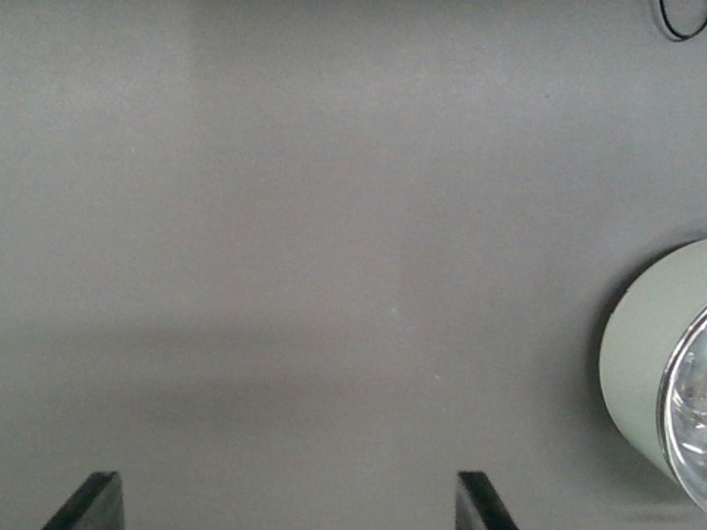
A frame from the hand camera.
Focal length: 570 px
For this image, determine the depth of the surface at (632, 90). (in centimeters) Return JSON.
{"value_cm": 56.0}
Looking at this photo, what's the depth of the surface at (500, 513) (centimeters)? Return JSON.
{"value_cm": 12.7}
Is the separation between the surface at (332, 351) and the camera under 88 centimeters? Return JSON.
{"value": true}
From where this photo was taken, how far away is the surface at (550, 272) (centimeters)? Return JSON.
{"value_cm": 58.8}
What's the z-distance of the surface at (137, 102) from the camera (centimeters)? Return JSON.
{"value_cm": 55.0}
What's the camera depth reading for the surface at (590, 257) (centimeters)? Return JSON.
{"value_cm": 58.7}
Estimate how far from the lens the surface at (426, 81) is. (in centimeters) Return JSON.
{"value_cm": 55.5}
